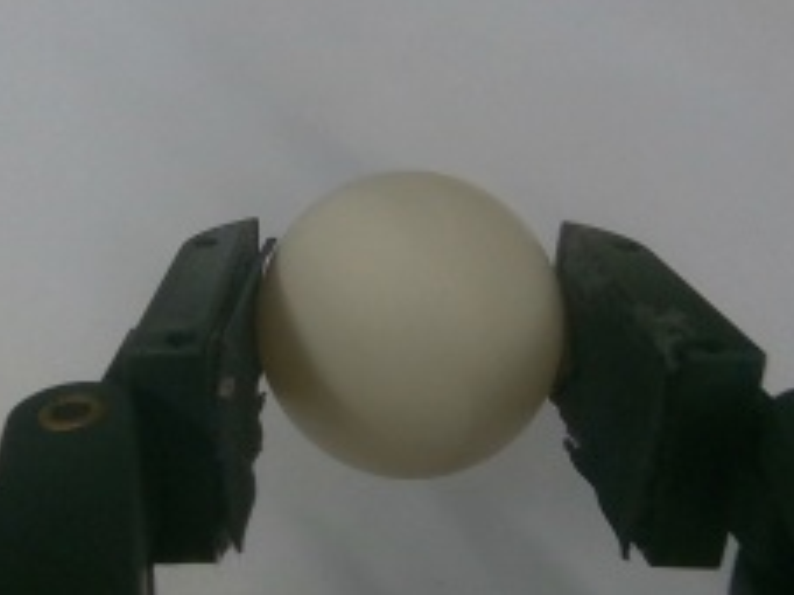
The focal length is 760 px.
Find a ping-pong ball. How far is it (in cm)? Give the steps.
Pixel: (410, 306)
Edge pixels: (300, 217), (515, 432)
Size in pixels = √((515 − 300)² + (432 − 217)²) = 304 px
Physical size ≈ 3.7 cm
Distance from the camera = focal length × physical size ÷ size in pixels = 760 × 3.7 ÷ 304 = 9.2 cm
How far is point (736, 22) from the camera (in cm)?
26.0
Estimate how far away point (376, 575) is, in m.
0.179
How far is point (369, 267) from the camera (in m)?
0.089
